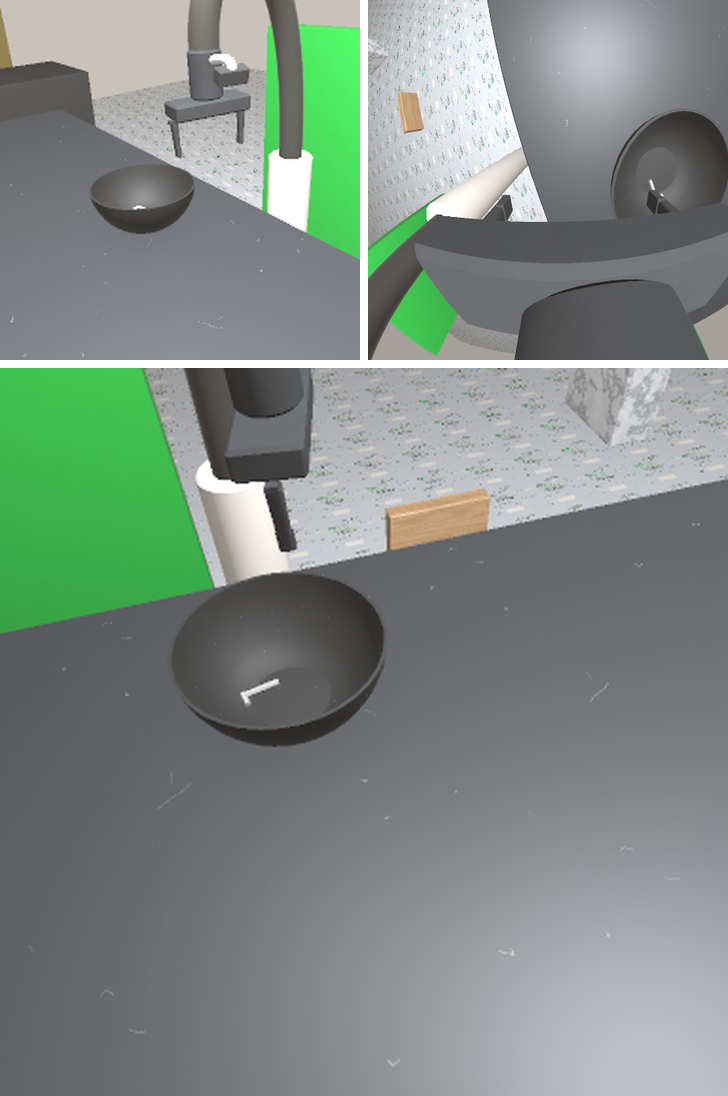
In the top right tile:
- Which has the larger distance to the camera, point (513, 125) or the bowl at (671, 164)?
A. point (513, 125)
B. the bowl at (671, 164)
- A
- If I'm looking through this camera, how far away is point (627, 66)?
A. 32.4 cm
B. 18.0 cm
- B
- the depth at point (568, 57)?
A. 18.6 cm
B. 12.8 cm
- A
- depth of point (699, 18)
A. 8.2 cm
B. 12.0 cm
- B
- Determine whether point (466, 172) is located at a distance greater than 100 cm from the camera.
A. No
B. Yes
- B
